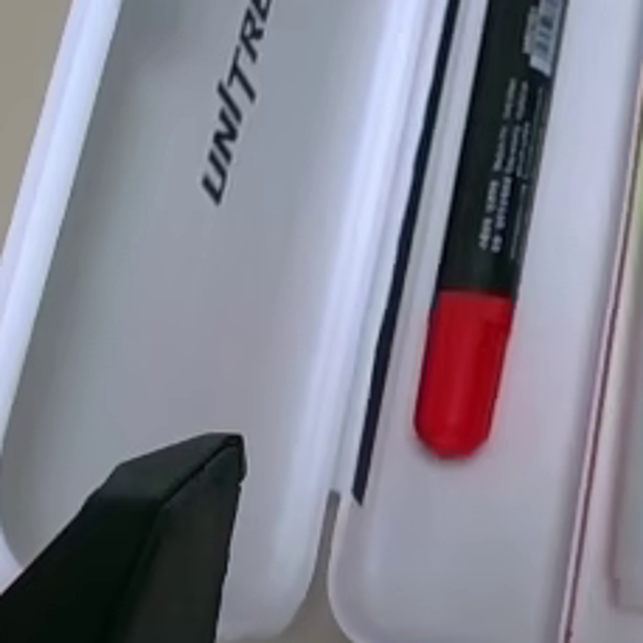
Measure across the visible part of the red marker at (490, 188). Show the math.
Physical size ≈ 1.6 cm
Opposite edges: (457, 183), (532, 196)
Size in pixels = sqrt((532 - 457)^2 + (196 - 183)^2) = 76 px
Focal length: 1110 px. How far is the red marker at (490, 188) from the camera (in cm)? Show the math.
Distance = focal length * physical size / size in pixels = 1110 * 1.6 / 76 = 23.4 cm
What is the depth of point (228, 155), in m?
0.20
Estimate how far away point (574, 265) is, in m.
0.24
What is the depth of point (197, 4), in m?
0.19
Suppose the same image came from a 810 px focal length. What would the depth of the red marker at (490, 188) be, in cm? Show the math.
Distance = focal length * physical size / size in pixels = 810 * 1.6 / 76 = 17.1 cm
